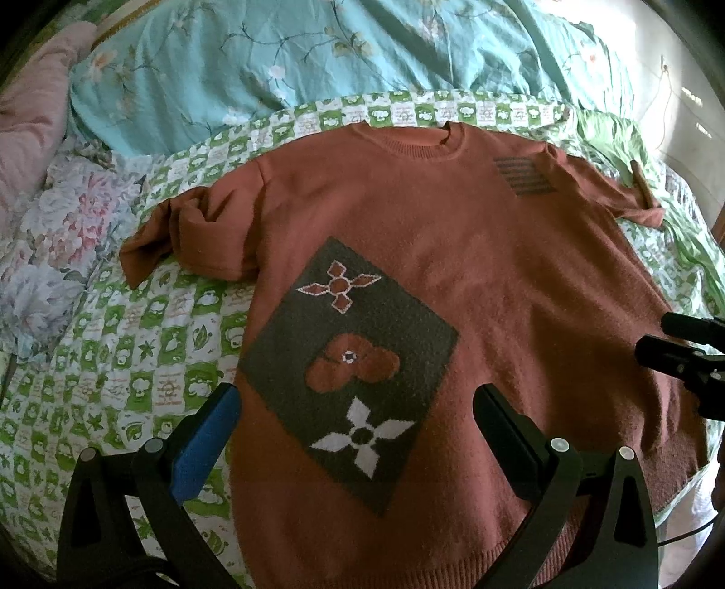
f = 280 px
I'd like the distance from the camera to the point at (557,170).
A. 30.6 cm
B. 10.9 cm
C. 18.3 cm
A
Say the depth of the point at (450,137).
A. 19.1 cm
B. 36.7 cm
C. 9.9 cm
B
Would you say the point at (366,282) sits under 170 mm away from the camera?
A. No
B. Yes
A
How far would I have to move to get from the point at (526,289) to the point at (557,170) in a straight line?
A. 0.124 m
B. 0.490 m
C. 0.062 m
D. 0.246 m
D
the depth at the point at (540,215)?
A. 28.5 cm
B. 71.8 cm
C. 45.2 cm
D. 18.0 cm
A
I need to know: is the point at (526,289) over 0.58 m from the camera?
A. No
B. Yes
A
